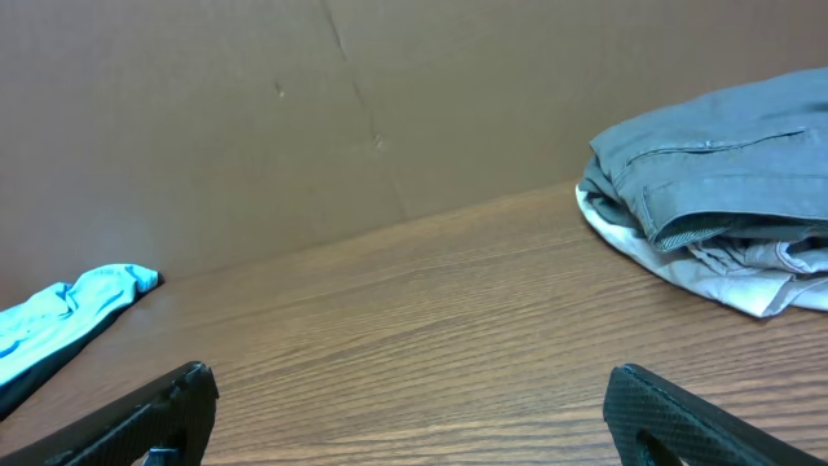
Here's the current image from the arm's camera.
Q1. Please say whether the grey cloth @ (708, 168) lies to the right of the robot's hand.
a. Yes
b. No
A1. a

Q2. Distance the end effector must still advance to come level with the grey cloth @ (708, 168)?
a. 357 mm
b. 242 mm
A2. b

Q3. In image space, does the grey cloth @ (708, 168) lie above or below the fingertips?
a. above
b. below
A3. a

